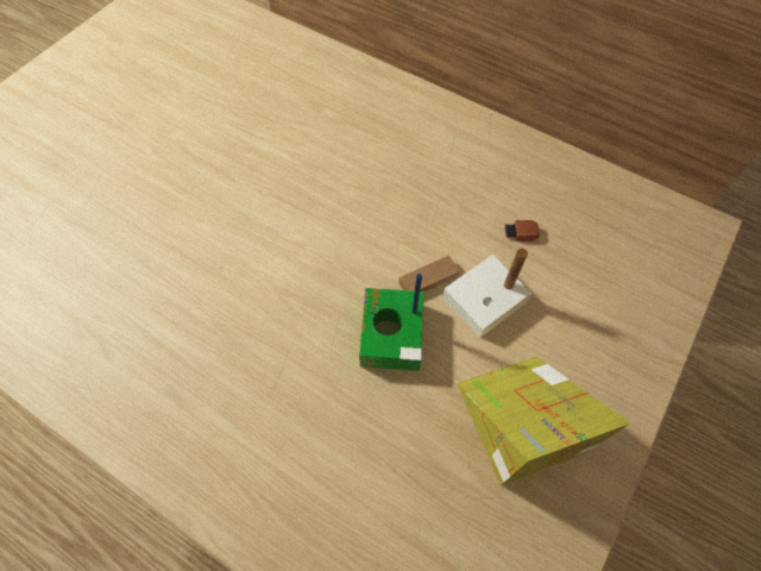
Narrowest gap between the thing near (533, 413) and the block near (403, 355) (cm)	3
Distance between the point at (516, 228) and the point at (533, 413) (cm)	21
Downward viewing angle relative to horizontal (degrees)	61
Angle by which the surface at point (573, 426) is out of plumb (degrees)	44
